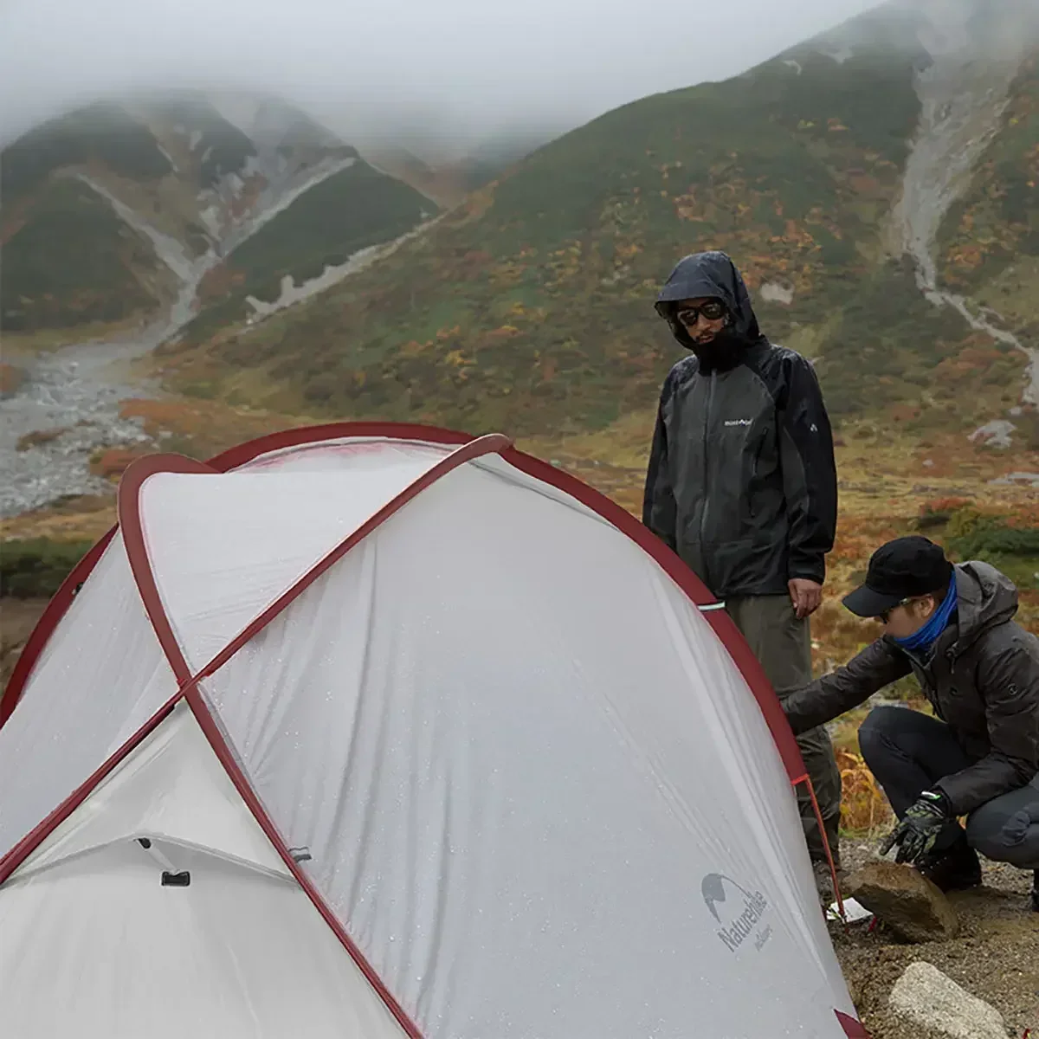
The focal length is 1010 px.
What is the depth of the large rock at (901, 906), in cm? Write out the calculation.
Edge pixels: (863, 865), (948, 939)
Real size: about 38.7 cm
Size in pixels = sqrt((948 - 863)^2 + (939 - 865)^2) = 113 px
Distance from the camera = focal length * real size / size in pixels = 1010 * 38.7 / 113 = 345.9 cm
